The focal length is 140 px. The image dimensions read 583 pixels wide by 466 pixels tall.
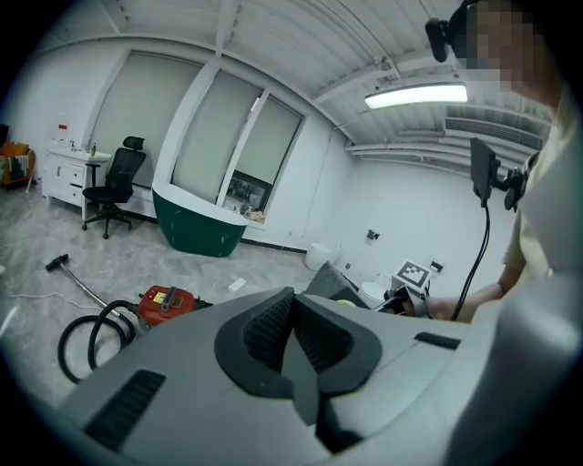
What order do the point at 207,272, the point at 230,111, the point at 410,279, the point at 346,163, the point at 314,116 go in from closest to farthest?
1. the point at 410,279
2. the point at 207,272
3. the point at 230,111
4. the point at 314,116
5. the point at 346,163

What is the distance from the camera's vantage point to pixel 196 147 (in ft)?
5.462

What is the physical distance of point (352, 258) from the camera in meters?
2.426

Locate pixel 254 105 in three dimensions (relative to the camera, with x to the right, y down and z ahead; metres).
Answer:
(-0.584, -2.012, 1.712)

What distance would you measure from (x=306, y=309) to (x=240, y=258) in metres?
1.985

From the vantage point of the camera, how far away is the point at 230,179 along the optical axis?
1.964m

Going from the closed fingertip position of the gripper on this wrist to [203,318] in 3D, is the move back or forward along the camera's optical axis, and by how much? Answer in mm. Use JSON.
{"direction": "back", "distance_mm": 48}

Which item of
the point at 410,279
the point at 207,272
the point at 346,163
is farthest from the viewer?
the point at 346,163

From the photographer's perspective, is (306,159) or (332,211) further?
(332,211)

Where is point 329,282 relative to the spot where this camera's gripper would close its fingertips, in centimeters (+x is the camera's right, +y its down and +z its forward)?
(8.2, 7.0, 19.7)

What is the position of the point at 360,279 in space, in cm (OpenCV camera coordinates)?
(122.2, 87.7, 220.9)

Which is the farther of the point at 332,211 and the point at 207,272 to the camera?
the point at 332,211

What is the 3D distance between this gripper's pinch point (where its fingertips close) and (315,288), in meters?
0.225

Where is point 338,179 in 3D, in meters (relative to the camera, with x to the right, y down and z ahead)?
(1.019, -1.097, 2.785)

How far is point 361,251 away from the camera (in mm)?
2336

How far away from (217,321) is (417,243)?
248.1 centimetres

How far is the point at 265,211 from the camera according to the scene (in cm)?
249.2

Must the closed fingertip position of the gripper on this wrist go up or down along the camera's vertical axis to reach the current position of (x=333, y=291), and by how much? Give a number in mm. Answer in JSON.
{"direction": "down", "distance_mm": 84}

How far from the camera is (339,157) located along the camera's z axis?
2.620 meters

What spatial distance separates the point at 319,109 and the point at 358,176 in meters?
1.549

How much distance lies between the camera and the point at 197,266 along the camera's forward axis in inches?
52.51

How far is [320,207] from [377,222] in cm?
116.7

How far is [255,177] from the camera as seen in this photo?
224.9cm

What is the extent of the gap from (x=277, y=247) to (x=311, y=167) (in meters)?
1.684

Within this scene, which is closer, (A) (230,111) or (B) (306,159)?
(A) (230,111)

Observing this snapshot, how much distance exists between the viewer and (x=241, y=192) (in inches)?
90.95

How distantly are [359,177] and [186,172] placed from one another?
3.222m
